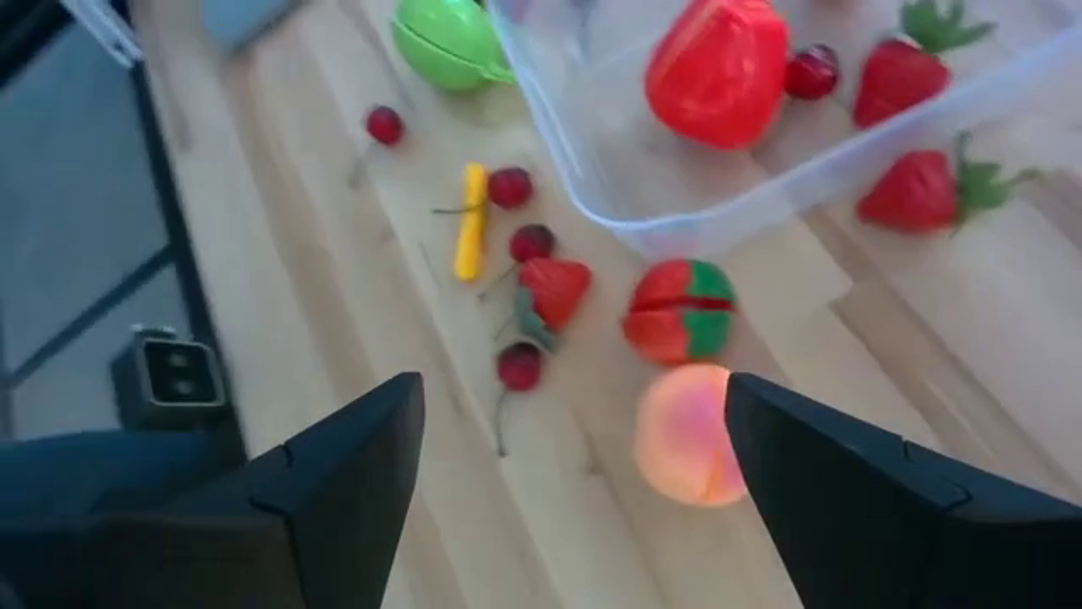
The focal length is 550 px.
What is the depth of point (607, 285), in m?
0.266
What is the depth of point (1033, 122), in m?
0.218
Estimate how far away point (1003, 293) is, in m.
0.209
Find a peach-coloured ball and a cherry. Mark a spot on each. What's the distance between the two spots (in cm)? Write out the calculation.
Peach-coloured ball: at (692, 433), depth ≈ 19.7 cm
Cherry: at (519, 367), depth ≈ 25.6 cm
Difference across the image ≈ 6.6 cm
Depth difference = 25.6 − 19.7 = 5.9 cm
Total distance = √(difference across the image² + depth difference²) = √(6.6² + 5.9²) = 8.9 cm
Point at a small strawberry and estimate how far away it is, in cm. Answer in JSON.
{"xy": [553, 288], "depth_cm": 24.9}
